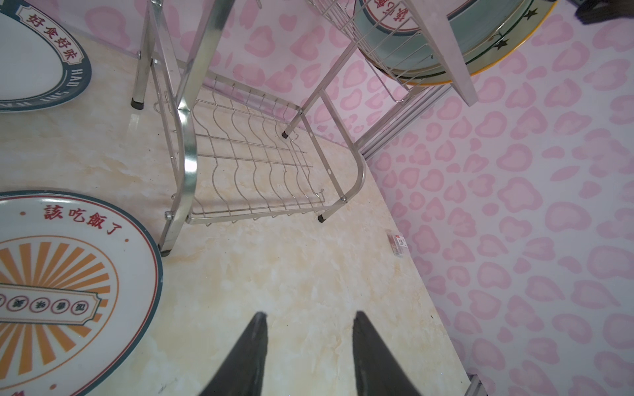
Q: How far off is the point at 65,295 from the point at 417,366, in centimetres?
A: 58.0 centimetres
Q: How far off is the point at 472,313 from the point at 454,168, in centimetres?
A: 40.0 centimetres
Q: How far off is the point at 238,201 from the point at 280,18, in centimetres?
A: 35.7 centimetres
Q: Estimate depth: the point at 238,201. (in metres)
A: 0.381 metres
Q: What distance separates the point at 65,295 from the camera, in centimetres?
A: 20.4 centimetres
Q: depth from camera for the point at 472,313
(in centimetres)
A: 63.1 centimetres
